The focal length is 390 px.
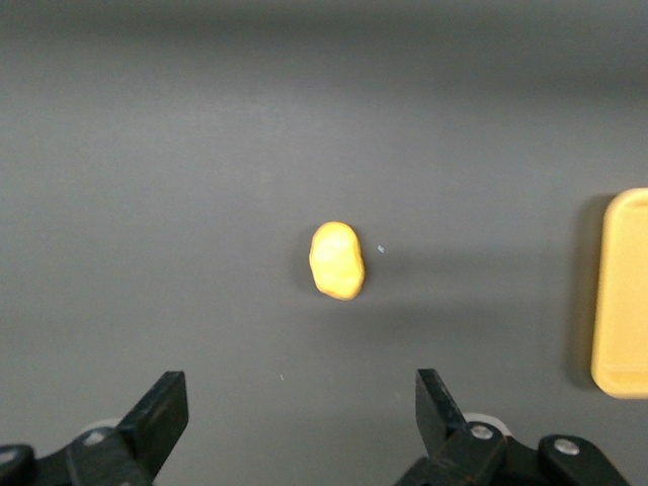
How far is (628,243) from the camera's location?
49.2 centimetres

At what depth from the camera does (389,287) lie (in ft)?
1.678

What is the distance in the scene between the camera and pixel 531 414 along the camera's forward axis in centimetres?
53.6

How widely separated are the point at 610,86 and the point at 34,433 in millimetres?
887

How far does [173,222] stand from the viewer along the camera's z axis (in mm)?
502

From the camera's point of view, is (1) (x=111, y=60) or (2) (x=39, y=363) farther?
(2) (x=39, y=363)

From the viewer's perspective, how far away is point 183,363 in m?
0.533

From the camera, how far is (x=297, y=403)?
540 mm

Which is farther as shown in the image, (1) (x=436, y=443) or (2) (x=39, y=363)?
(2) (x=39, y=363)

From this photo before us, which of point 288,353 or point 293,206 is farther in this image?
point 288,353

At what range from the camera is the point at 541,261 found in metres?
0.502

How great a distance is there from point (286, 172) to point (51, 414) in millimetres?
476

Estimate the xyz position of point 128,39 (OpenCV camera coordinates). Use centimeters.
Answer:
(-23.9, -24.9, 46.7)

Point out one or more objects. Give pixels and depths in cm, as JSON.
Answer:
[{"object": "potato", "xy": [335, 260], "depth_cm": 45.5}]

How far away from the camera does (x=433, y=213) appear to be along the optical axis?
1.622 feet

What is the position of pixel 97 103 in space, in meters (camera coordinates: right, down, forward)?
(-0.283, -0.177, 0.479)

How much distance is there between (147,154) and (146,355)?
26.9 cm

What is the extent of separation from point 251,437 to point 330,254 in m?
0.298
